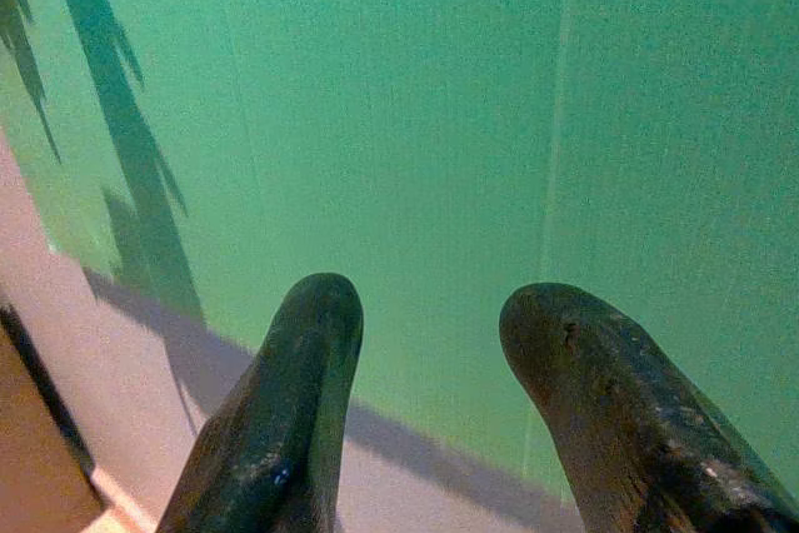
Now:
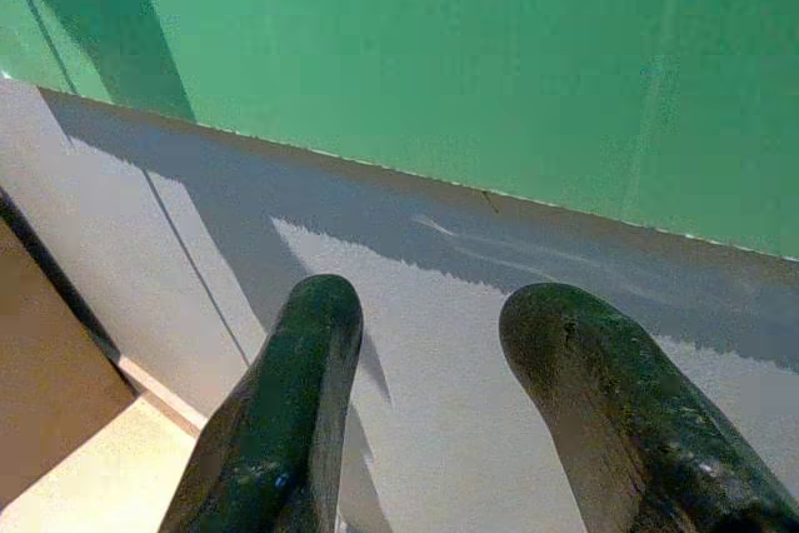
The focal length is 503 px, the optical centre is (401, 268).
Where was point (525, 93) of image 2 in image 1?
[449, 416]
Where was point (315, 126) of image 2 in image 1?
hidden
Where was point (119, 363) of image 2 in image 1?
[92, 474]
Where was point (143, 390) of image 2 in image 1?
[110, 504]
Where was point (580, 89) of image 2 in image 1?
[481, 426]
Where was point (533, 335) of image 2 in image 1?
on the gripper
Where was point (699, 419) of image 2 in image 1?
on the gripper
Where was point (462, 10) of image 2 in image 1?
[409, 362]
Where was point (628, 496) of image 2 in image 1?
on the gripper
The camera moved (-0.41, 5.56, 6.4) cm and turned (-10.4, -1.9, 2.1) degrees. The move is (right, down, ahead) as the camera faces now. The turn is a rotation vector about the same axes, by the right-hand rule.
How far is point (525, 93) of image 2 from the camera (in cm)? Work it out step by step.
Match in image 1: (449, 416)
Lens distortion: small
Corrected for the turn = (449, 416) rotated by (10.4, 1.9, -2.1) degrees = (468, 319)
Shift in y = 319 - 93 = 226 px
Pixels from centre = 319 - 268 = 51 px
Depth = (focal length × move down - pixels from centre × move ahead) / shift = (503 × 5.56 - 51 × 6.4) / 226 = (2796.68 - 326.4) / 226 = 2470.28 / 226 = 10.9 cm
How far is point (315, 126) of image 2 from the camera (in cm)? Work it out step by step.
Match in image 1: hidden, so can't triangulate
Estimated depth ≈ 15.9 cm
